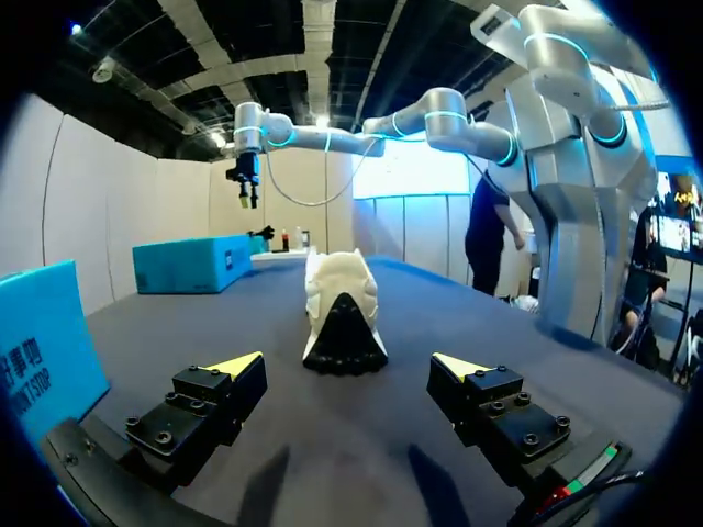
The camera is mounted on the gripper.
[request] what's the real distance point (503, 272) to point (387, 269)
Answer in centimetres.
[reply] Roughly 236.7 centimetres.
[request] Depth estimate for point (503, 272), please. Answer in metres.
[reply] Roughly 2.409 metres from the viewpoint.
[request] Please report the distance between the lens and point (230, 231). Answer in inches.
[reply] Maybe 102.4 inches.
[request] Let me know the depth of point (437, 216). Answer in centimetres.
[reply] Roughly 222.8 centimetres from the viewpoint.
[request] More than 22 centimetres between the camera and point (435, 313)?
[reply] Yes.
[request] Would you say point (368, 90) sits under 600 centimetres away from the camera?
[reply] Yes.
